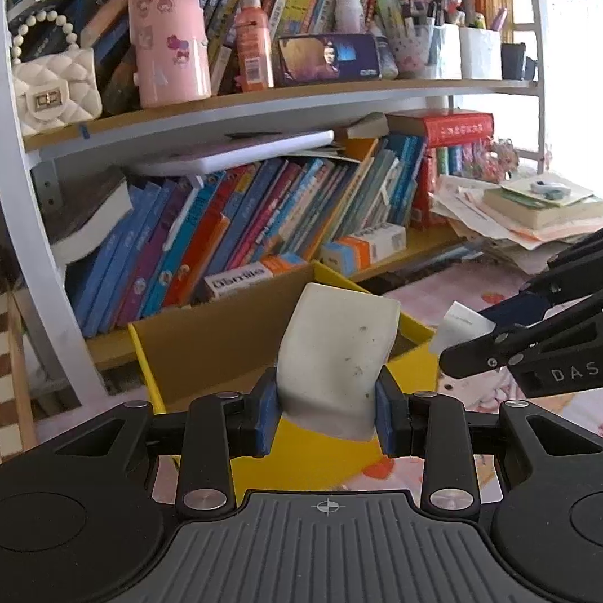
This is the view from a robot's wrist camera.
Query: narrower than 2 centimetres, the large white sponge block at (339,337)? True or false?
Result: false
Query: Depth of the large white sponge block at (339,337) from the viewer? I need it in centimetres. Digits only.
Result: 14.5
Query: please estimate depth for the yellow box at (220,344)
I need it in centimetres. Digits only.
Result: 47.9
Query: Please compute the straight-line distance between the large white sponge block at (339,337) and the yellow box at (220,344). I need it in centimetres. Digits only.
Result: 36.4
